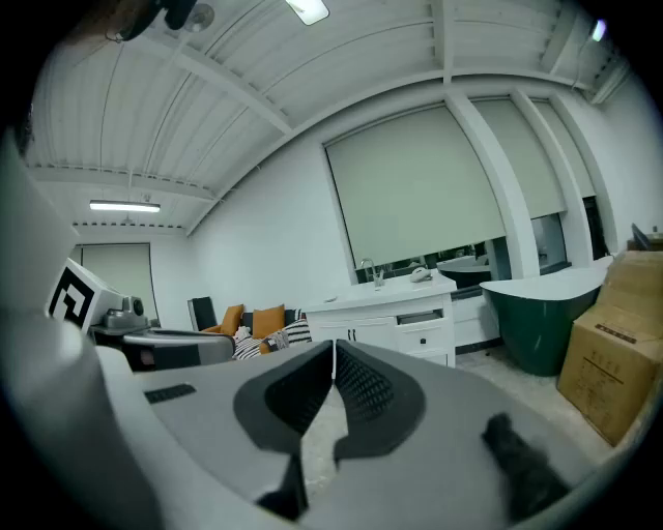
what depth is the surface at 350,245 at
1.53 meters.
Quick one: depth of the drawer near 422,334?
0.67 meters.
Check whether the distance from the camera to the surface at 241,335 exceeds 3 meters.
No.
Who's closer to the camera, the surface at 452,192 or the surface at 280,189?
The surface at 452,192.
Identify the one closer to the camera: the surface at 271,337 or the surface at 304,259.
The surface at 271,337.
Find the depth of the surface at 277,201.
1.68 meters.
